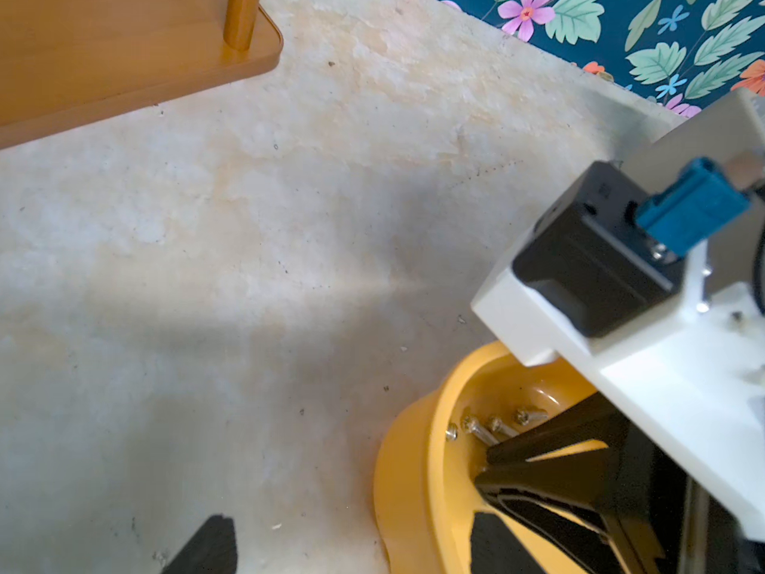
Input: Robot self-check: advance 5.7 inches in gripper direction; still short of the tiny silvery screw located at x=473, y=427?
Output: Nope
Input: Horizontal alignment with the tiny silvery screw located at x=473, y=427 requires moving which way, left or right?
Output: Right
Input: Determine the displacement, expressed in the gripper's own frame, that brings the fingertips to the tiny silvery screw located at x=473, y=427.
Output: Right: 2.0 inches, down: 2.0 inches, forward: 3.5 inches
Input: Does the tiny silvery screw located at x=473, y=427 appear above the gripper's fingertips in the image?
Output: Yep
